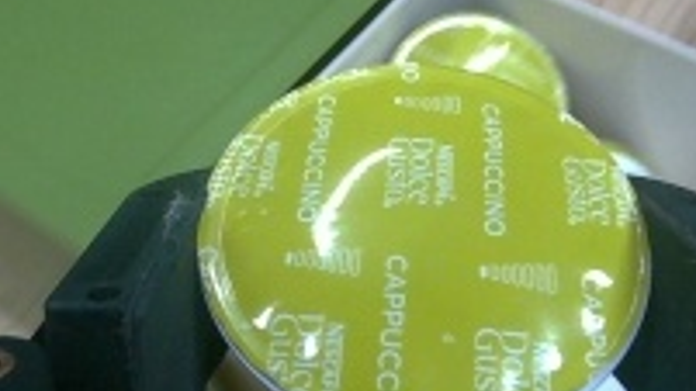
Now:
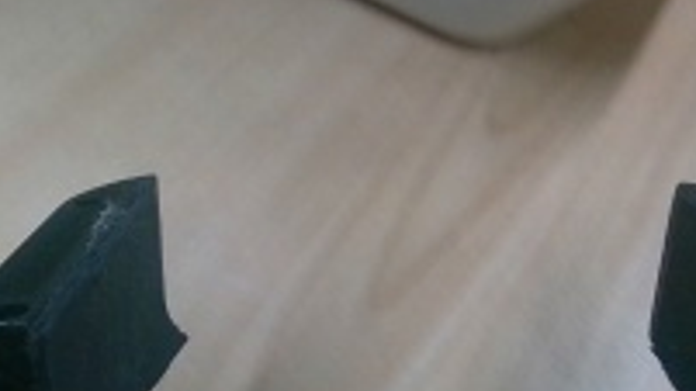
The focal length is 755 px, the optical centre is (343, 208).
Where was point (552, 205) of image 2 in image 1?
out of view
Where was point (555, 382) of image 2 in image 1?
out of view
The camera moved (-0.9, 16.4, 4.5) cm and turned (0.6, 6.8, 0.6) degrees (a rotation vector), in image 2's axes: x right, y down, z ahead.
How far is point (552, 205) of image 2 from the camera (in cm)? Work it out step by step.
Same point in image 1: out of view, so can't triangulate
Depth by eye ~ 14.8 cm
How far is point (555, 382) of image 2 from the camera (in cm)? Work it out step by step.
Same point in image 1: out of view, so can't triangulate
Depth by eye ~ 12.6 cm
